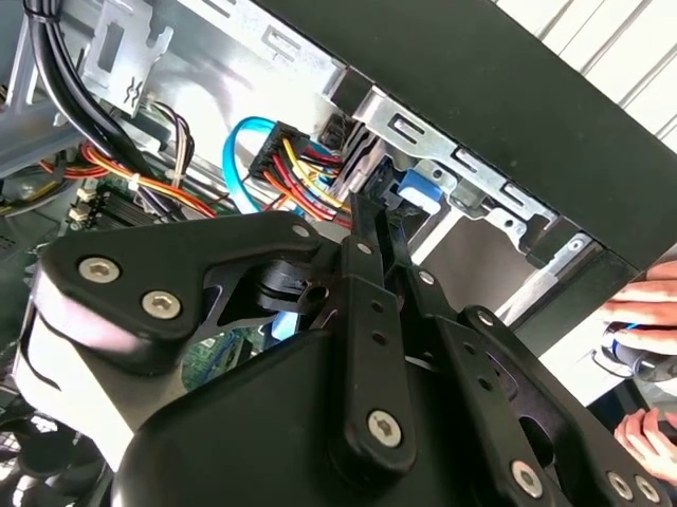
Q1. Tell me by how much point (381, 120) is farther from the camera than point (141, 350). I need it in millimeters. A rough figure will do. Just the number.
A1. 70

Q2. At what distance from the camera does point (172, 90) appear? I need it in millimeters. A rough figure will do. Just the number.
A2. 297

Q3. hey which is further back, point (121, 260) or point (84, 469)
A3. point (84, 469)

Q4. depth of point (342, 444)
I need it in millimeters. A rough figure will do. Just the number.
A4. 61

